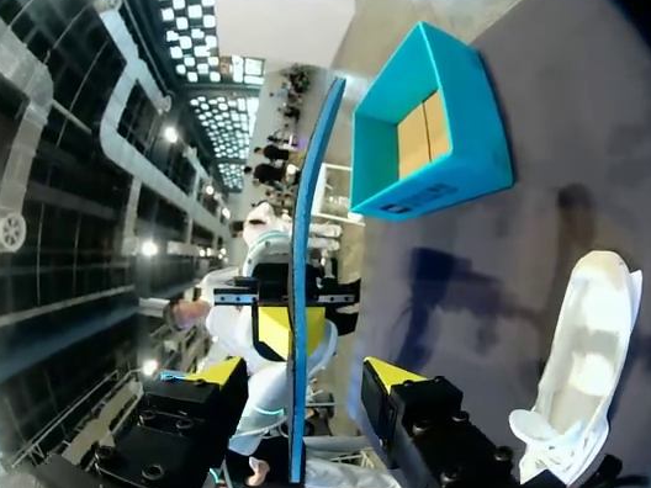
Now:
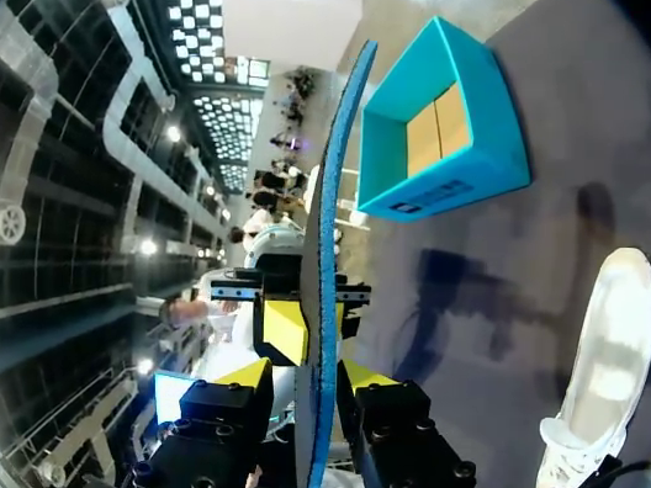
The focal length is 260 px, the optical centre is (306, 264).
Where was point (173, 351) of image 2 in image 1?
[177, 352]
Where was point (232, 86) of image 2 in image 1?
[228, 85]
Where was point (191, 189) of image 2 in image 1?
[190, 189]
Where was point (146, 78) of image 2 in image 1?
[141, 80]
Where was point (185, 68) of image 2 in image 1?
[180, 69]
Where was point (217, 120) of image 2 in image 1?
[214, 119]
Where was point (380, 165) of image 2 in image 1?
[372, 166]
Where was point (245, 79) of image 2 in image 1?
[241, 77]
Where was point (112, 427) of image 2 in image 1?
[119, 428]
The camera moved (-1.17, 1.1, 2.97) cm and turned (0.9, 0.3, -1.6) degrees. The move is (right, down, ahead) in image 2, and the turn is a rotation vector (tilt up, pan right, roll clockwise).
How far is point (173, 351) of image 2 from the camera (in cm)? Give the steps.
Same point in image 1: (177, 352)
Lens distortion: too large to triangulate
Estimated depth ≈ 667.2 cm
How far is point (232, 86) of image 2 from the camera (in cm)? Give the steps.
Same point in image 1: (228, 85)
Lens distortion: too large to triangulate
Estimated depth ≈ 581.4 cm
